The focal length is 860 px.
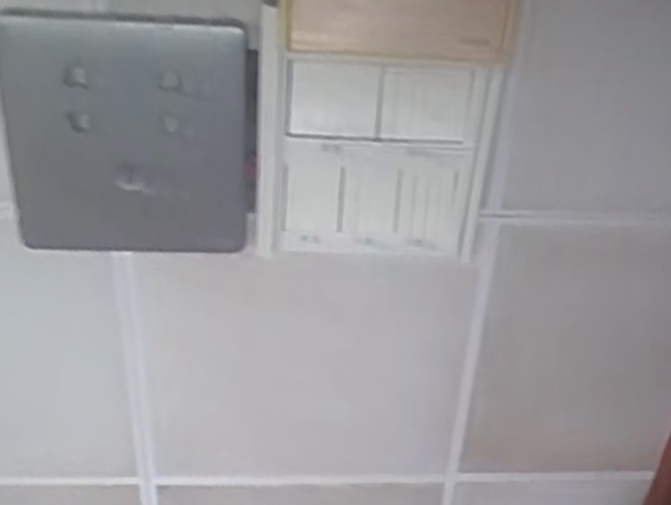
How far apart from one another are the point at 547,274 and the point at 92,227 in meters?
0.19

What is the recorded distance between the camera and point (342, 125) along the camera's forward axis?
308 millimetres

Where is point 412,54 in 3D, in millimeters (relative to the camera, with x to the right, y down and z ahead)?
(26, -66, 289)

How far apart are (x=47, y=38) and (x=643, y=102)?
0.731ft

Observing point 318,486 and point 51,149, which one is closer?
point 51,149

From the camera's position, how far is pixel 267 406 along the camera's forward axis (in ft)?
1.30

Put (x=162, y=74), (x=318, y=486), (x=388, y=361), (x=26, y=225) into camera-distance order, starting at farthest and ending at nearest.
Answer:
(x=318, y=486) → (x=388, y=361) → (x=26, y=225) → (x=162, y=74)

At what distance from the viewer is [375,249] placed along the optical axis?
346 mm

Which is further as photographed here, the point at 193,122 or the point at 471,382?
the point at 471,382

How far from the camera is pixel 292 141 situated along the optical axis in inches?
12.37

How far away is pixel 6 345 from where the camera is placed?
370mm

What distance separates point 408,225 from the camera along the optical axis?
13.35 inches

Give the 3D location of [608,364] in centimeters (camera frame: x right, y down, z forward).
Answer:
(12.8, 5.3, 40.1)

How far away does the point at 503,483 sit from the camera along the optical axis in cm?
43.7

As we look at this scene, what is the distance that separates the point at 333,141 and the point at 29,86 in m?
0.11

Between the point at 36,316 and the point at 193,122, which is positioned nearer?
the point at 193,122

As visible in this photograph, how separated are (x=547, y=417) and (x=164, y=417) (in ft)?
0.60

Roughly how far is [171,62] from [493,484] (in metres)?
0.27

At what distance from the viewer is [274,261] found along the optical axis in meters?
0.34

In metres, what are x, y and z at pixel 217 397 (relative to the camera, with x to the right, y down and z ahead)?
(-0.053, 0.066, 0.392)

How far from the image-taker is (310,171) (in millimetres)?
323

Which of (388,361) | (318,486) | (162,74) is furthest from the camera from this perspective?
(318,486)
